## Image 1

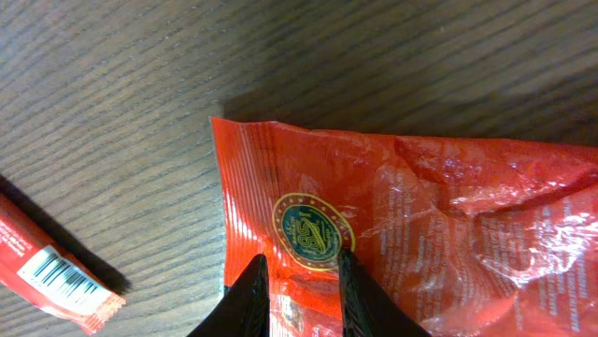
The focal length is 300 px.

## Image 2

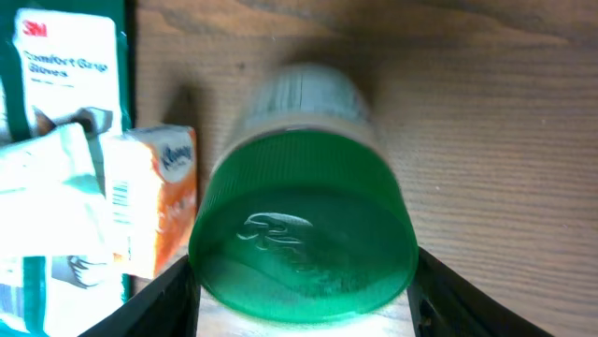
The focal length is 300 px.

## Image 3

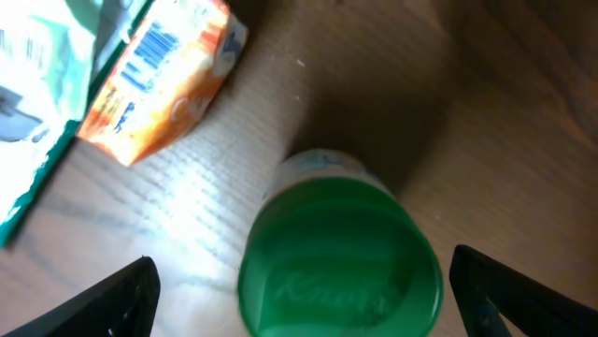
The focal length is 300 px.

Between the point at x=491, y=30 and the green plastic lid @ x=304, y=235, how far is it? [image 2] about 144 mm
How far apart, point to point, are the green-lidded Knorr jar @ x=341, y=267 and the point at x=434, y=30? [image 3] about 131 mm
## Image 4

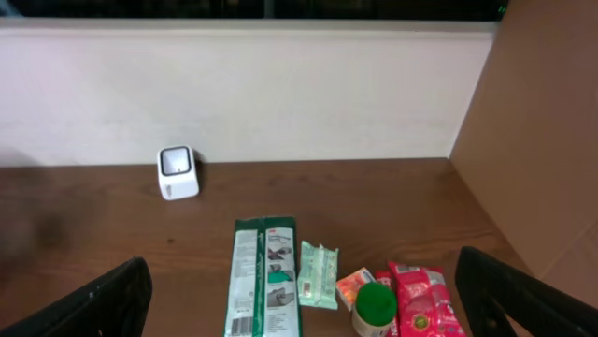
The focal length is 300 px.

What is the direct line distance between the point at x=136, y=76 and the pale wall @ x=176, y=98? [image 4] about 98 mm
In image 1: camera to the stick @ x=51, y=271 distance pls about 123 mm
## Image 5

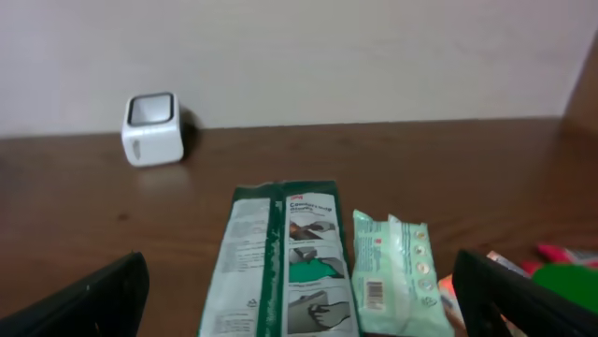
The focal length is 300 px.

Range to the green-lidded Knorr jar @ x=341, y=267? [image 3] about 92 mm
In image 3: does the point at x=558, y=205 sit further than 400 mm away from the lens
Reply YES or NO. NO
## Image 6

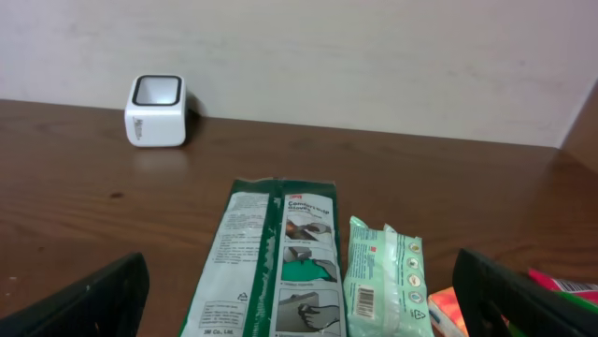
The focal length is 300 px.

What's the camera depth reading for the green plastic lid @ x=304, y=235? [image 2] about 82 mm
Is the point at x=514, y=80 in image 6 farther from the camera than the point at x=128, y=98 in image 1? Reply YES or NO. YES
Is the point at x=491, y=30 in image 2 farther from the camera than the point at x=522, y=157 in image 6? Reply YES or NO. NO
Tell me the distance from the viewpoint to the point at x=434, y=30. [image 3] about 154 mm
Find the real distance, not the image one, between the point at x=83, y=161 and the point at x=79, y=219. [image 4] about 218 mm
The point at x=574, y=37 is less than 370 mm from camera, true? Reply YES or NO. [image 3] YES
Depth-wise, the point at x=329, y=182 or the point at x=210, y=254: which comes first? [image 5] the point at x=210, y=254
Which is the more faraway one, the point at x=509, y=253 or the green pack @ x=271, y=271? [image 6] the point at x=509, y=253
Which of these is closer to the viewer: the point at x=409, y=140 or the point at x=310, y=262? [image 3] the point at x=310, y=262
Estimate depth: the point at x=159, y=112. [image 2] about 189 mm
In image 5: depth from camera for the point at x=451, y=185 about 424 mm
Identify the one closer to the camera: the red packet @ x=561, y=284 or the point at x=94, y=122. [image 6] the red packet @ x=561, y=284
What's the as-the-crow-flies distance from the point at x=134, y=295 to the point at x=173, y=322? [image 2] about 15 mm
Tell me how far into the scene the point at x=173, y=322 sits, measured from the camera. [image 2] about 80 mm
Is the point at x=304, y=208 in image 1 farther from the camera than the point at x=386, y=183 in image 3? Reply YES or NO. NO
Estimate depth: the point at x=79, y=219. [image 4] about 716 mm
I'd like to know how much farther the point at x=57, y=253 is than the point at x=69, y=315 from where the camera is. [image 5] about 270 mm
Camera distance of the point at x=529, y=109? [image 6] about 591 mm
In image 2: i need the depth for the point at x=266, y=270 about 86 mm
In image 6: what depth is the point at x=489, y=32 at about 523 mm
